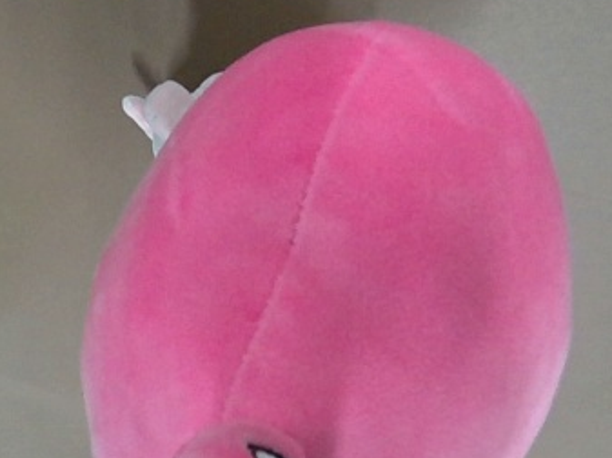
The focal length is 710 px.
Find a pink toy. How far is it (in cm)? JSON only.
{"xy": [333, 282], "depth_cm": 15.7}
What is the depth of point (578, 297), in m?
0.510
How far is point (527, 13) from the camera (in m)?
0.396
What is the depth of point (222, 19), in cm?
44.6
